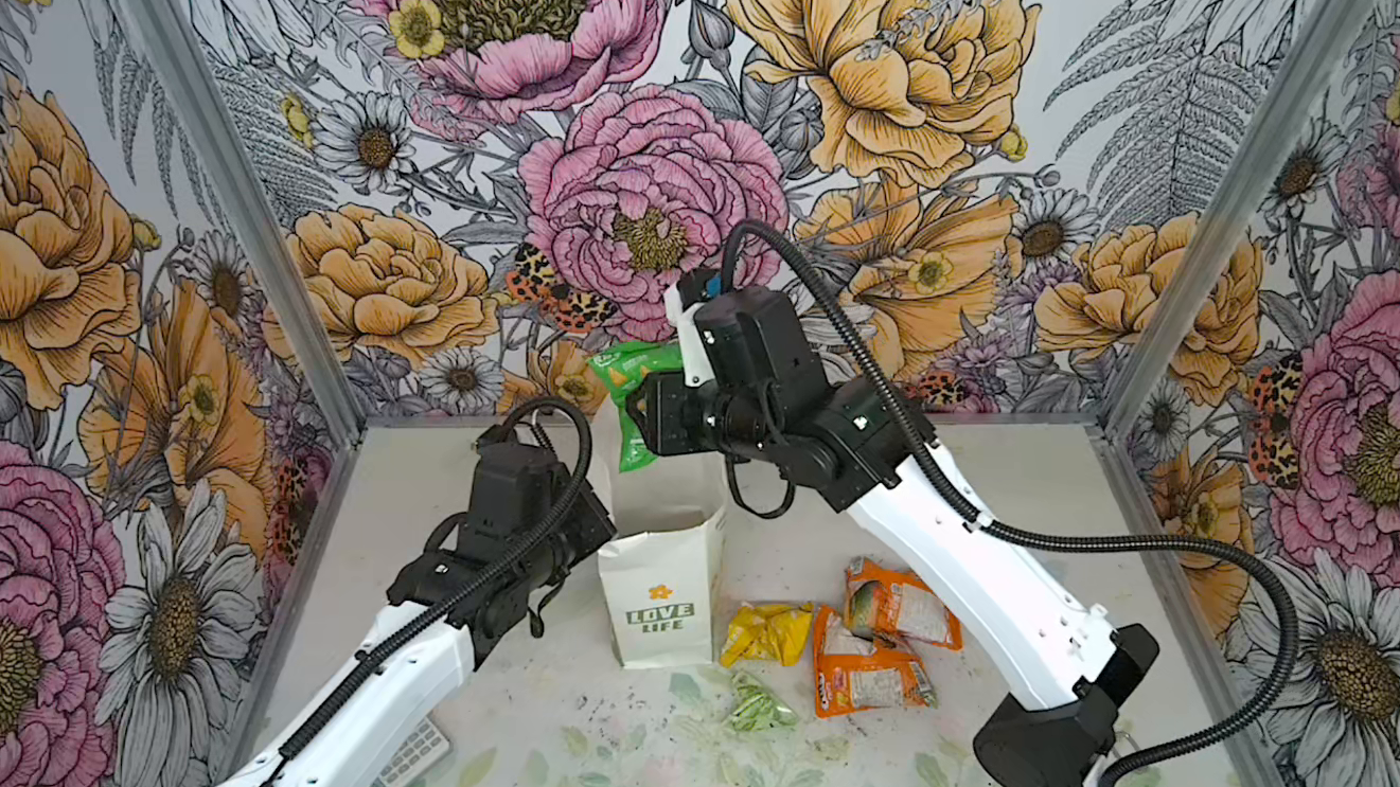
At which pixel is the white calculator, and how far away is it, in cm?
(428, 744), 89.6 cm
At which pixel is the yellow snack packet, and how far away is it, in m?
(757, 632), 0.895 m
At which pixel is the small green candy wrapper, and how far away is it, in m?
(752, 707), 0.893 m
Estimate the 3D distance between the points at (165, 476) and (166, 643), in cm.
17.7
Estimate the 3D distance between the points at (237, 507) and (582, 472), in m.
0.596
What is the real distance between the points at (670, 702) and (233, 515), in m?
0.575
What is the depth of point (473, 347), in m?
1.177
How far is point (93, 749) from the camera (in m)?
0.751
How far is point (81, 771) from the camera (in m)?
0.733
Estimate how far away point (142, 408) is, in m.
0.815
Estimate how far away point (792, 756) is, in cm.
90.5
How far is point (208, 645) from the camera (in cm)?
92.3
